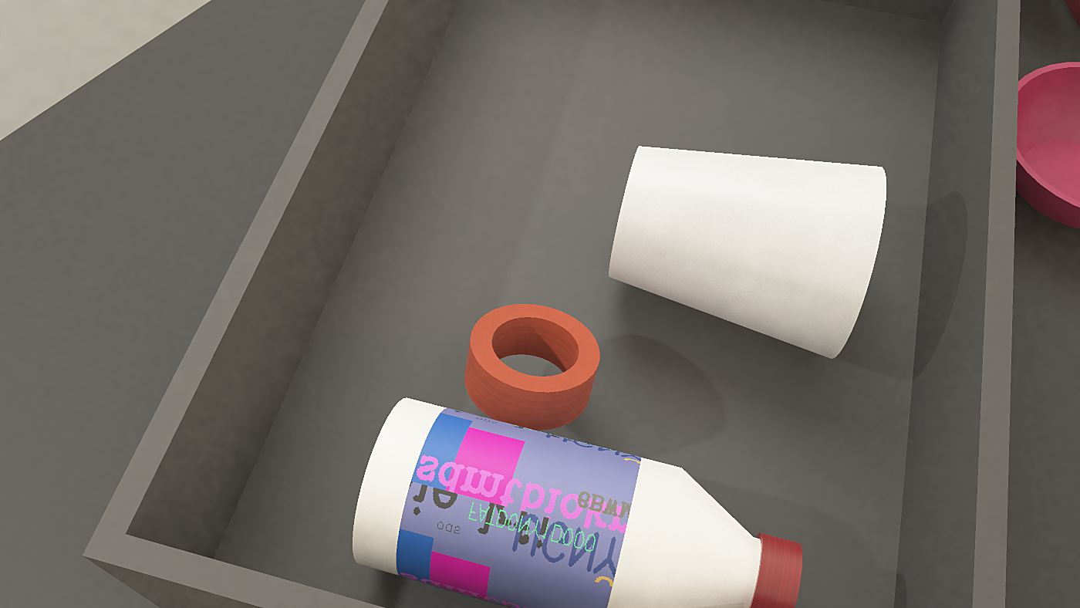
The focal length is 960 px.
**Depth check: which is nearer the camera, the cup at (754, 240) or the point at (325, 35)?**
cup at (754, 240)

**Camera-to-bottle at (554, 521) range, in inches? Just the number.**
11.8

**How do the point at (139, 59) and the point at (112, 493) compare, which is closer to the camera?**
point at (112, 493)

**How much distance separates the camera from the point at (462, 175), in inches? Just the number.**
17.2

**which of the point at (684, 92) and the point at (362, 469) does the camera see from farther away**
point at (684, 92)

